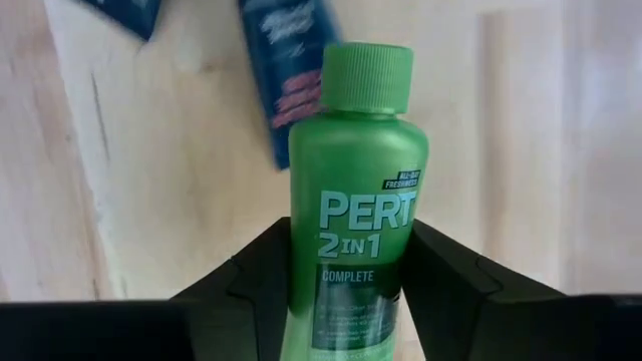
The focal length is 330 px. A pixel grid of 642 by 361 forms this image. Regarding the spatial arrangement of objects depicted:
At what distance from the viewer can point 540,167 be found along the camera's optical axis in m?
0.157

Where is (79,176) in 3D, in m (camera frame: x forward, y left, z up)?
(0.139, 0.103, 0.001)

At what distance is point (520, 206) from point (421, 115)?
68 millimetres

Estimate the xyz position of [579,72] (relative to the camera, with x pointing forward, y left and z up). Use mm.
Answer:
(150, -120, 49)

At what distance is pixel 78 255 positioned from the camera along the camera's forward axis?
0.478 feet

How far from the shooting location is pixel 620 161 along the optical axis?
0.160 m

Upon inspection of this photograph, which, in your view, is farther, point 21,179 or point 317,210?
point 21,179

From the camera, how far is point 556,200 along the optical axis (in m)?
0.160

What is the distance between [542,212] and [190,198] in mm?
169

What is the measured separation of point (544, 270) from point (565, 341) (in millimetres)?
152

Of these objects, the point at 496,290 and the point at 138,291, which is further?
the point at 138,291

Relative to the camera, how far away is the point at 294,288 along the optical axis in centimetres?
9.1

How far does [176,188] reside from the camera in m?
0.144

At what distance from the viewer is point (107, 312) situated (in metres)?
0.034

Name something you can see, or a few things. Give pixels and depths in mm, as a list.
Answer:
- green bottle [356,192]: 82 mm

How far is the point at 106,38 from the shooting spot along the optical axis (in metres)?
0.131

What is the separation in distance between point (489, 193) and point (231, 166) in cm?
12.2

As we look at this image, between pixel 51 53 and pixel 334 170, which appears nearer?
pixel 334 170
